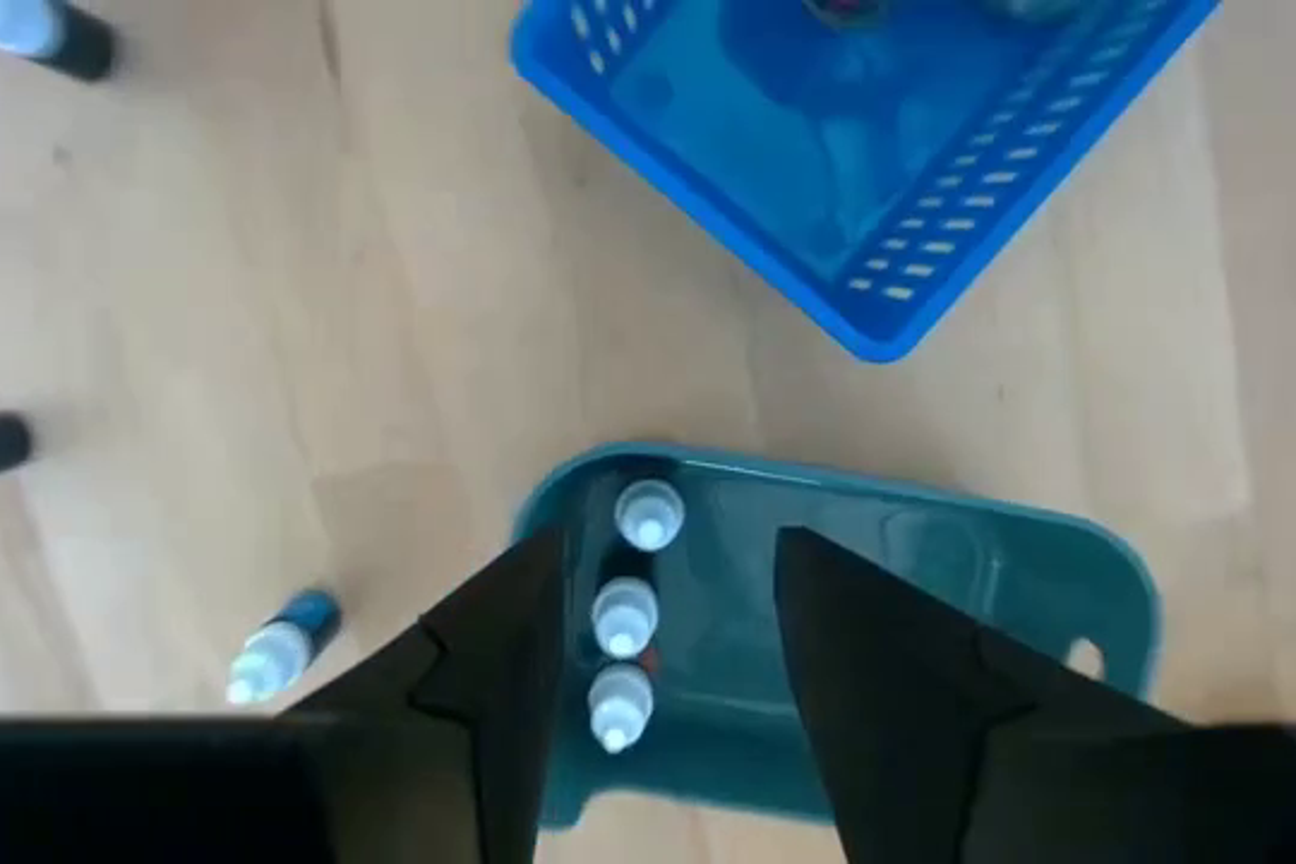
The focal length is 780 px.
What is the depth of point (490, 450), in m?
0.24
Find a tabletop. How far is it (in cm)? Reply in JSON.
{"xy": [322, 361], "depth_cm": 24.0}
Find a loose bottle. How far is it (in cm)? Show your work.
Position in the image: (286, 644)
Opposite edges: (229, 701), (334, 596)
Span in pixels = sqrt((334 - 229)^2 + (701 - 596)^2) = 148 px
True span ≈ 4.6 cm
Distance from the camera = focal length * true span / span in pixels = 780 * 4.6 / 148 = 24.2 cm
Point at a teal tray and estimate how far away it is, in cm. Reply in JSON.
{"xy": [1090, 601], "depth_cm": 20.0}
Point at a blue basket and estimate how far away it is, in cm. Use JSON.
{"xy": [898, 217], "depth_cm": 22.0}
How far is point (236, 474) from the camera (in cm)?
24.6
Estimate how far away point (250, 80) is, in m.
0.23
